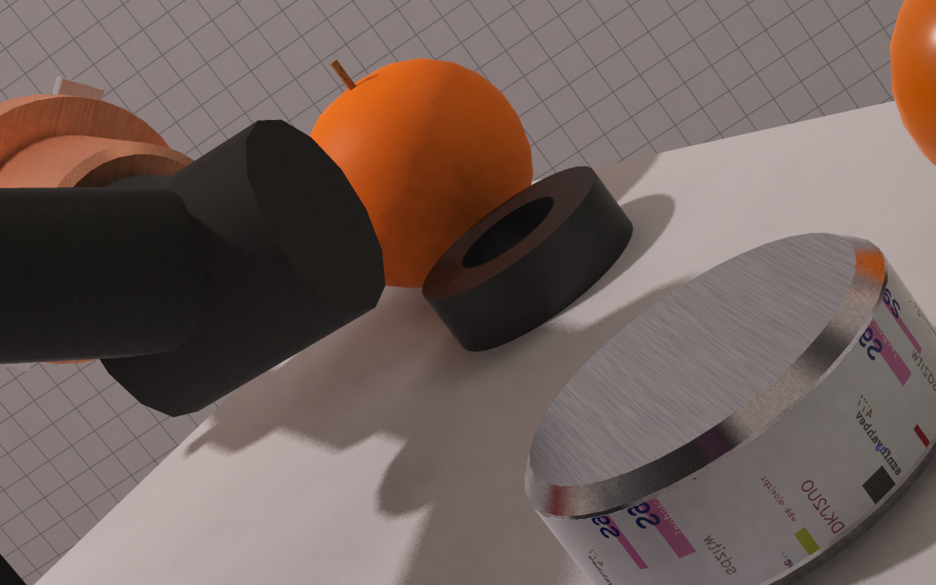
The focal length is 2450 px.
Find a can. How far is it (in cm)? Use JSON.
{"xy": [743, 421], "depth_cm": 44.6}
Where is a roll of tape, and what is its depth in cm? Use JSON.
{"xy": [534, 270], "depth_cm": 66.8}
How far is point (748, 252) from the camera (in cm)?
51.1
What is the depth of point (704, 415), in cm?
45.4
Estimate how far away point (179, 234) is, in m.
0.603
